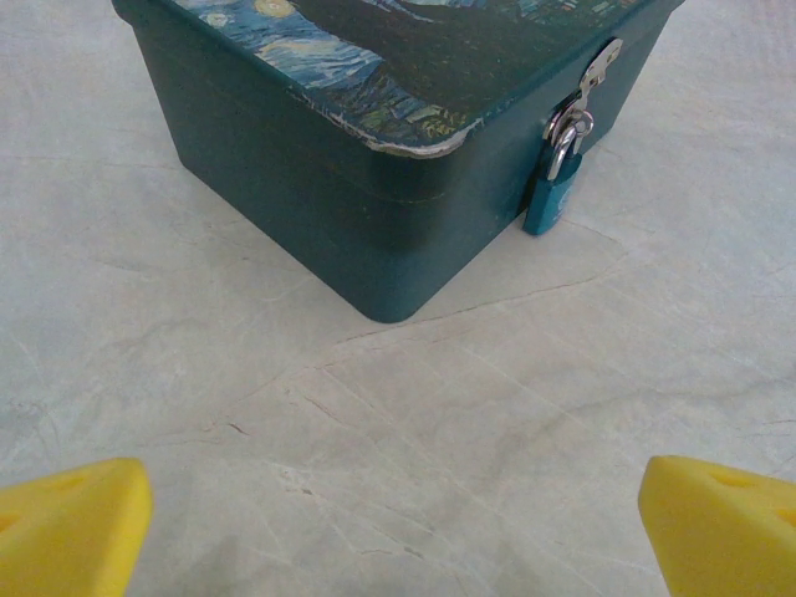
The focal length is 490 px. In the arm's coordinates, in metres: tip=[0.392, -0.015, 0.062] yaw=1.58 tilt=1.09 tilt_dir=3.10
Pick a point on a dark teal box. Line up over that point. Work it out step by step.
Dark teal box: at (373, 188)
Going straight down, the gripper lands at: (379, 533)
Error right in the image ≈ -0.005 m
Error up in the image ≈ 0.061 m
Image right, in the arm's axes = (cos(yaw), sin(yaw)) = (cos(1.58), sin(1.58)) = (-0.009, 1.000)
Image up, in the arm's axes = (-sin(yaw), cos(yaw)) = (-1.000, -0.009)
Move = error right × image right + error up × image up = -0.005 × (-0.009, 1.000) + 0.061 × (-1.000, -0.009) = (-0.061, -0.006) m
Target = tip + move = (0.392, -0.015) + (-0.061, -0.006) = (0.331, -0.021) m
Distance to move = √((-0.061)² + (-0.006)²) = 0.061 m
Already lined up (within 0.02 m)? 0.061 ≥ 0.02, so no
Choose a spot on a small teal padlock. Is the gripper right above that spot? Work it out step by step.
Small teal padlock: at (551, 199)
Going straight down, the gripper lands at: (379, 533)
Error right in the image ≈ 0.060 m
Error up in the image ≈ 0.107 m
Image right, in the arm's axes = (cos(yaw), sin(yaw)) = (cos(1.58), sin(1.58)) = (-0.009, 1.000)
Image up, in the arm's axes = (-sin(yaw), cos(yaw)) = (-1.000, -0.009)
Move = error right × image right + error up × image up = 0.060 × (-0.009, 1.000) + 0.107 × (-1.000, -0.009) = (-0.108, 0.059) m
Target = tip + move = (0.392, -0.015) + (-0.108, 0.059) = (0.284, 0.044) m
Distance to move = √((-0.108)² + 0.059²) = 0.123 m
Lined up (within 0.02 m)? 0.123 ≥ 0.02, so no
